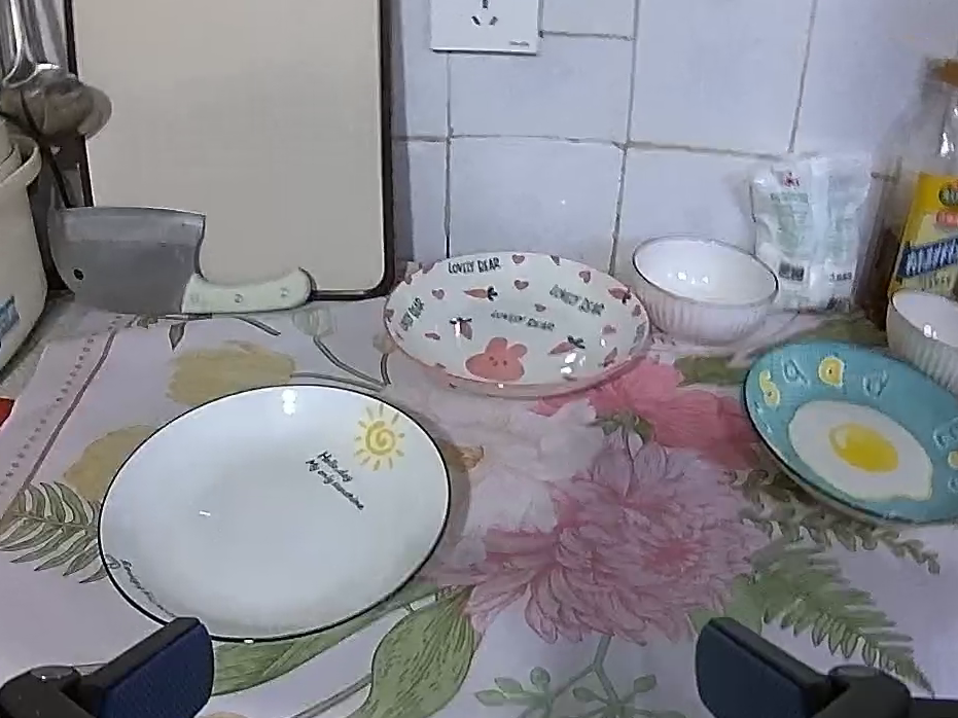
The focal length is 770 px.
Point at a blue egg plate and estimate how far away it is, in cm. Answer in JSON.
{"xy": [867, 446], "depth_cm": 49.5}
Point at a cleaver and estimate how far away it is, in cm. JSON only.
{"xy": [140, 275], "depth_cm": 62.9}
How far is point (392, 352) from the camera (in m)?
0.589
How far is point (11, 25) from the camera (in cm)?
51.9
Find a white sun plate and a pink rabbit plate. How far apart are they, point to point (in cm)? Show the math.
White sun plate: pixel (274, 511), depth ≈ 45.5 cm
Pink rabbit plate: pixel (516, 321), depth ≈ 61.2 cm
Gap in the image plane ≈ 21.2 cm
Depth gap = 61.2 - 45.5 = 15.7 cm
Distance = √(gap in the image plane² + depth gap²) = √(21.2² + 15.7²) = 26.4 cm
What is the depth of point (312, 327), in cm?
61.2
